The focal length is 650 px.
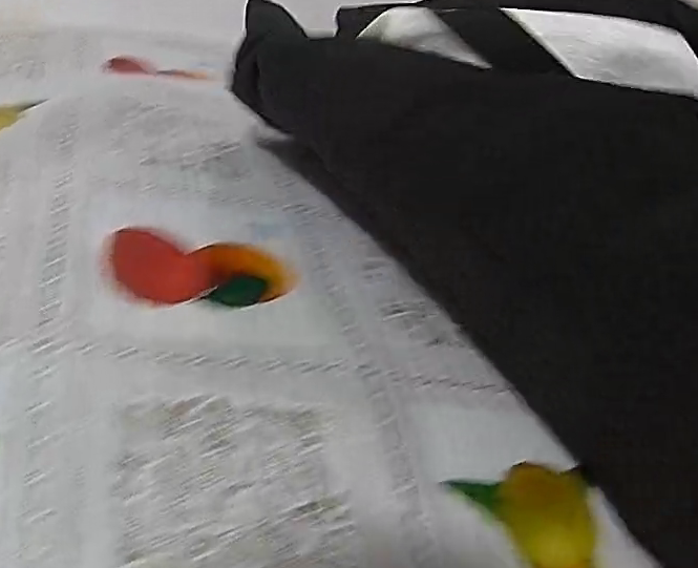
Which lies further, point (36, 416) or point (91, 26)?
point (91, 26)

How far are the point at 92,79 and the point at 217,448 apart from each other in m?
0.299

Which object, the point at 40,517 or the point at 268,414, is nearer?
the point at 40,517

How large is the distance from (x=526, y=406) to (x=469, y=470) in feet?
0.184

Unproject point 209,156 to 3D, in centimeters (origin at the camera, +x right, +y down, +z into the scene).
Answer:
(-7.2, -7.0, 34.4)

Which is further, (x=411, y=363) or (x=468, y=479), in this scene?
(x=411, y=363)

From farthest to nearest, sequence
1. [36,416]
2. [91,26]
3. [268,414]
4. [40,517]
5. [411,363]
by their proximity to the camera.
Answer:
[91,26] > [411,363] > [268,414] > [36,416] > [40,517]

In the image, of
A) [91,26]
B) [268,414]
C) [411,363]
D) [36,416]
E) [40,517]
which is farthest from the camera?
[91,26]

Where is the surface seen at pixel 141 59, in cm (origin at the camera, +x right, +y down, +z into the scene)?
(-14.1, -17.2, 44.6)

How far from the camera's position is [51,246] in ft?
0.786

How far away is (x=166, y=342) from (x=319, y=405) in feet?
0.190

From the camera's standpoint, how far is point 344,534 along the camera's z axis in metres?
0.182

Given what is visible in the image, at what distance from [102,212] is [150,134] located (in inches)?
3.57

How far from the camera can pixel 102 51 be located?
43.6 centimetres

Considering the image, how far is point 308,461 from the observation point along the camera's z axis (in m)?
0.199

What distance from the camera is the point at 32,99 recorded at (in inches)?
13.34

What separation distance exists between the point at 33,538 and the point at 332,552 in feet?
0.278

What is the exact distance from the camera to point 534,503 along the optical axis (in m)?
0.225

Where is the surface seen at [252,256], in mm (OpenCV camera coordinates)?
(-41, -12, 280)

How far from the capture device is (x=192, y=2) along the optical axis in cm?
49.9

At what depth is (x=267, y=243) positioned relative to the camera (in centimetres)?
29.2

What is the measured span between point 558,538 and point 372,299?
0.417 feet

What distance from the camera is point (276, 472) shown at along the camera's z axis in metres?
0.191
